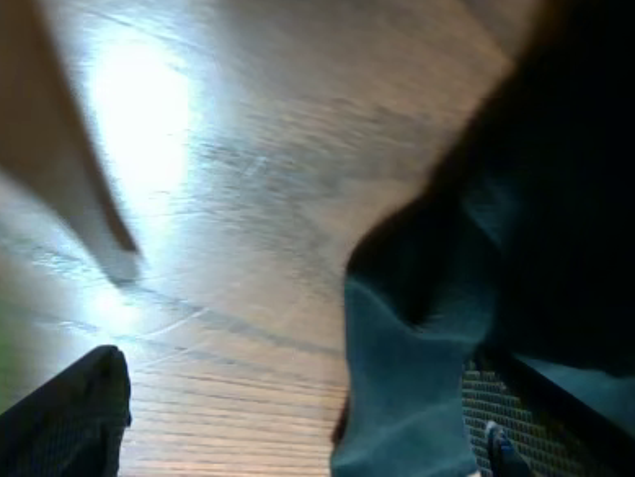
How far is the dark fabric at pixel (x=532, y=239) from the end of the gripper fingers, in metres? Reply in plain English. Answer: Distance from the claw tips to the dark fabric at pixel (x=532, y=239) is estimated at 0.051 meters.
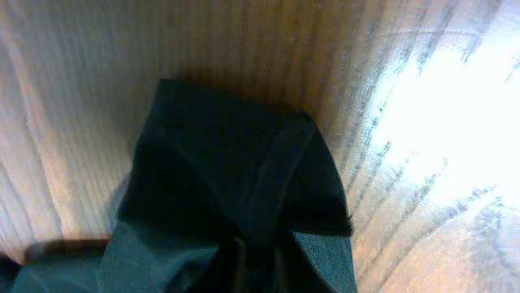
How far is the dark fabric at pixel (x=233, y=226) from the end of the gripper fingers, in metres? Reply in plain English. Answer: Distance from the claw tips to the dark fabric at pixel (x=233, y=226) is estimated at 0.013 meters.
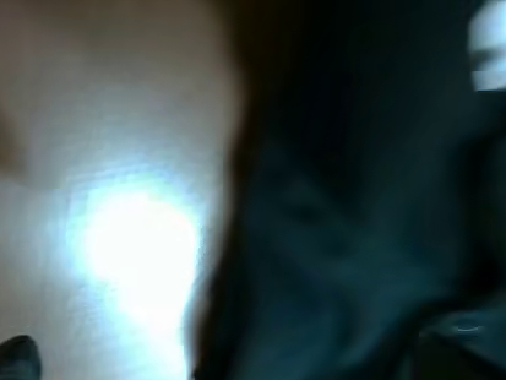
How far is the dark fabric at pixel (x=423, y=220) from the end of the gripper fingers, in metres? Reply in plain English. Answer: Distance from the claw tips to the dark fabric at pixel (x=423, y=220) is estimated at 0.118 meters.
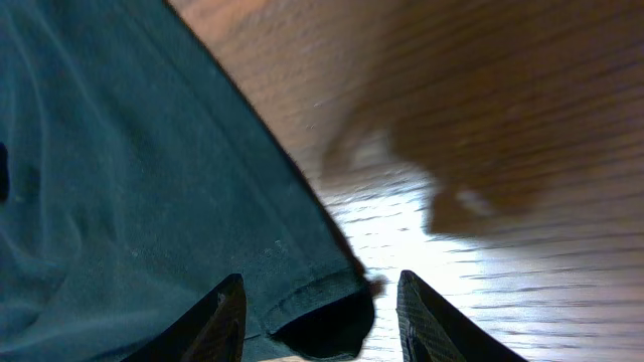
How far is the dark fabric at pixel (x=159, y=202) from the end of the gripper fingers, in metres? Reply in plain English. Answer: Distance from the claw tips to the dark fabric at pixel (x=159, y=202) is estimated at 0.109 meters.
